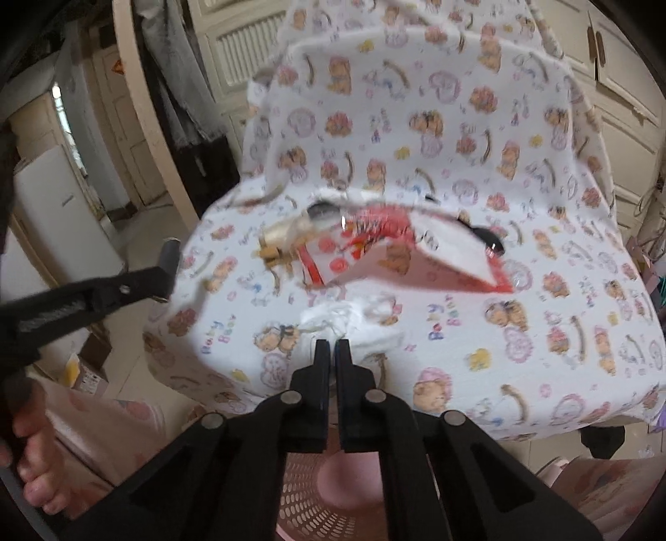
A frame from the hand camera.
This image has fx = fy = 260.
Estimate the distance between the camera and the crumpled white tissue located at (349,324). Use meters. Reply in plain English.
Maybe 0.173 m.
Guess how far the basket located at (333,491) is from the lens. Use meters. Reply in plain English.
The camera is 0.383 m from the basket located at (333,491).
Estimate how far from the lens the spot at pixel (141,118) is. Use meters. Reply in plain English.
It's about 0.319 m away.
